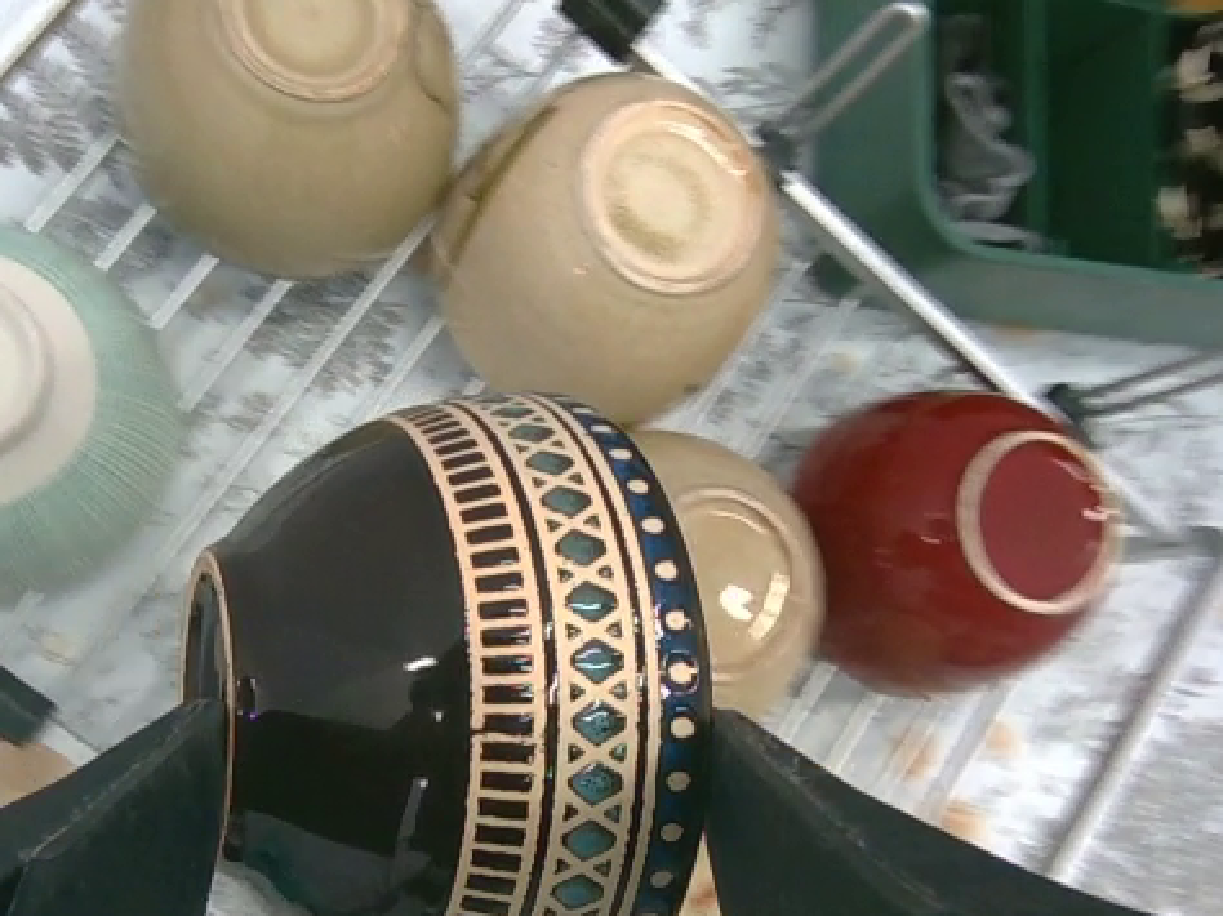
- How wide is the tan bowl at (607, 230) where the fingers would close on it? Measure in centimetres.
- 10.8cm.
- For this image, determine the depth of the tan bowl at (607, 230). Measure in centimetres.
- 29.3cm.
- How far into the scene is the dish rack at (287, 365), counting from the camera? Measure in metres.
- 0.376m.
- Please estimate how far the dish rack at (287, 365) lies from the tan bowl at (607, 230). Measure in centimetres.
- 13.7cm.
